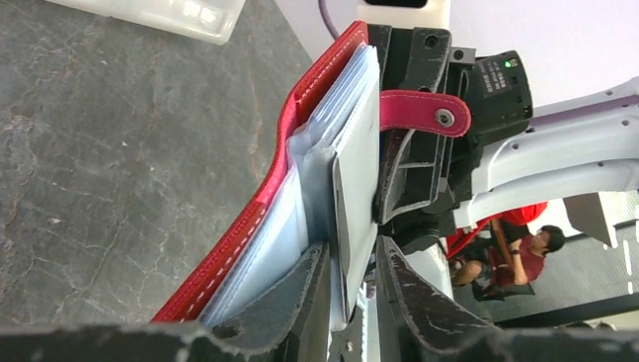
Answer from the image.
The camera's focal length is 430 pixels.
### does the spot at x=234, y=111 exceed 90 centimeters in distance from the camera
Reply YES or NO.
NO

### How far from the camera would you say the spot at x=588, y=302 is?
375.5 centimeters

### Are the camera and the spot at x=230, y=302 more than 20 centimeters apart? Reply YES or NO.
NO

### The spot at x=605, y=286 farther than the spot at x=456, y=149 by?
338.8 centimeters

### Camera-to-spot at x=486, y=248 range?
355.6 centimeters

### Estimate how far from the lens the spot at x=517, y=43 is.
65.3 centimeters

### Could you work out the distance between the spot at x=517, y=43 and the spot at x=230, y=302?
69.4 centimeters

